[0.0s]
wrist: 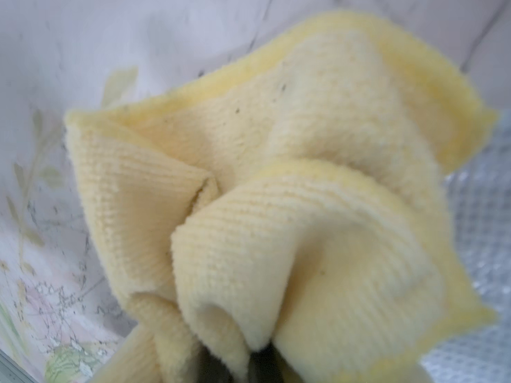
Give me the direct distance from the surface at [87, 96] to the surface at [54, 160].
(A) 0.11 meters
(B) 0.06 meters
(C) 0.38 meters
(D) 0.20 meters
(B) 0.06 meters
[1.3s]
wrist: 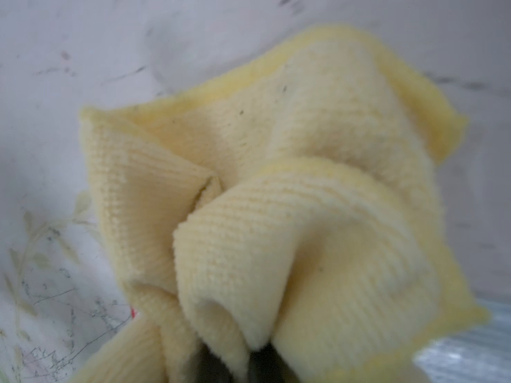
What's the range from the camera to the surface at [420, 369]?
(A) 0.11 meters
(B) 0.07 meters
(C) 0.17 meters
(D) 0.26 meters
(B) 0.07 meters
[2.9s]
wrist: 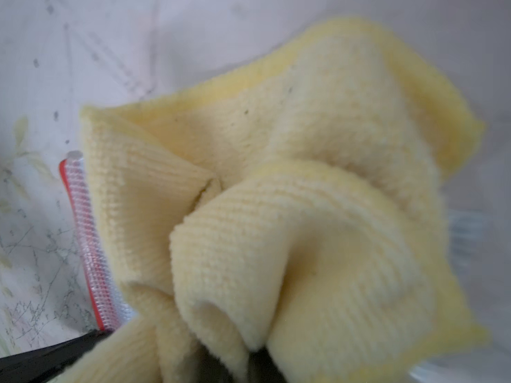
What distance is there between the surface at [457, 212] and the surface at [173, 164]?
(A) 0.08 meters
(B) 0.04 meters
(A) 0.08 meters
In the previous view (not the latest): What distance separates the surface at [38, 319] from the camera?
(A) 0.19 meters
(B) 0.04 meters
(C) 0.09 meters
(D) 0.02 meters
(A) 0.19 meters
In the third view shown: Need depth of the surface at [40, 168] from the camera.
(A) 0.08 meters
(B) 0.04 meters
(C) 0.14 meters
(C) 0.14 meters
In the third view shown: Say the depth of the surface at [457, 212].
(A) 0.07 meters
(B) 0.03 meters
(A) 0.07 meters
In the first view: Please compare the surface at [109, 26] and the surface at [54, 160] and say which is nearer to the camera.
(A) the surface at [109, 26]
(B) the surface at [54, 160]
(A) the surface at [109, 26]
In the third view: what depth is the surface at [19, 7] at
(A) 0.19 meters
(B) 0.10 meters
(B) 0.10 meters
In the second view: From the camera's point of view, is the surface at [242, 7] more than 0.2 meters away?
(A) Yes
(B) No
(B) No
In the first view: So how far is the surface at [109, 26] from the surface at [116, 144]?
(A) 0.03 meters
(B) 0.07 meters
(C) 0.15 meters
(B) 0.07 meters
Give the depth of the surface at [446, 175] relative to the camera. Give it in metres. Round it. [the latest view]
0.07 meters
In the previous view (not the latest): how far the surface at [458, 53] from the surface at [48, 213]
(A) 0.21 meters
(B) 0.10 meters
(A) 0.21 meters
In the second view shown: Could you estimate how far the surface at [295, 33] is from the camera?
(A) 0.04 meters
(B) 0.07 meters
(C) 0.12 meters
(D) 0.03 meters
(B) 0.07 meters
